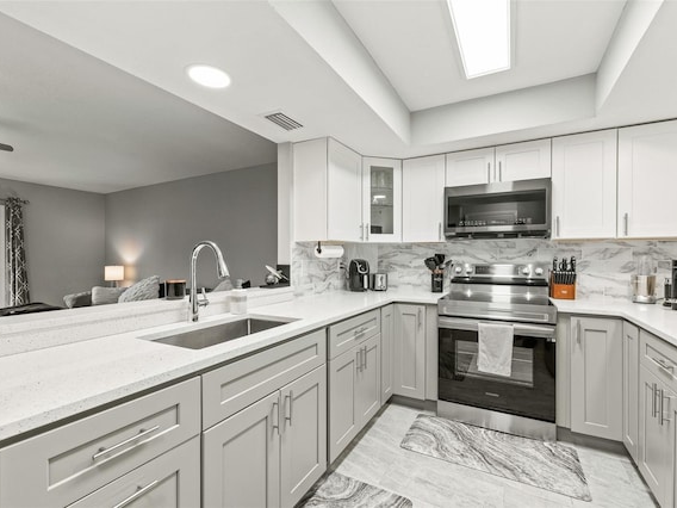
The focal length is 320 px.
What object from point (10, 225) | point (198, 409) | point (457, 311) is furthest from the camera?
point (457, 311)

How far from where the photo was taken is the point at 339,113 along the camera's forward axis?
2.09 metres

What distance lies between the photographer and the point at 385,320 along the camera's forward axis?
2.51 metres

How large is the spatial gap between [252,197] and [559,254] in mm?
2860

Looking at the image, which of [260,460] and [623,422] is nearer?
[260,460]

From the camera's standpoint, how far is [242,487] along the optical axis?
3.98 feet

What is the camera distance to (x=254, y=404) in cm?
128

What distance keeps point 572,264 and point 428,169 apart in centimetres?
141

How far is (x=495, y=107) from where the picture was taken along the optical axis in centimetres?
241

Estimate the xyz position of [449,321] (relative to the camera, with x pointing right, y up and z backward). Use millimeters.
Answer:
(846, -509, -2425)

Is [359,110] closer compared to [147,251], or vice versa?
[359,110]

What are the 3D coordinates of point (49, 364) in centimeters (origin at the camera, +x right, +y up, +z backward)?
(-92, -35, -105)

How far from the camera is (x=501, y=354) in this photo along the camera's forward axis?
222 cm

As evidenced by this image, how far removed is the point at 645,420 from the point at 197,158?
11.8ft

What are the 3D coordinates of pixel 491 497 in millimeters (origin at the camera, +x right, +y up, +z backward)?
(796, -1263, -1658)

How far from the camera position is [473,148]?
109 inches

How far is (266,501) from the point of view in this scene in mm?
1326

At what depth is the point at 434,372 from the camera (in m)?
2.52

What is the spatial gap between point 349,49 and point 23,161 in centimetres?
184

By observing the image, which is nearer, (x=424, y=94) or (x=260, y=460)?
(x=260, y=460)

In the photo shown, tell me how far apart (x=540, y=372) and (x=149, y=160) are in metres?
3.37

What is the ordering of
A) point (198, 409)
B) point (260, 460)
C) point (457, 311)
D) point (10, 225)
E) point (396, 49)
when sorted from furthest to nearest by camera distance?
point (457, 311) → point (396, 49) → point (10, 225) → point (260, 460) → point (198, 409)

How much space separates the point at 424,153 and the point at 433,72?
2.79 feet
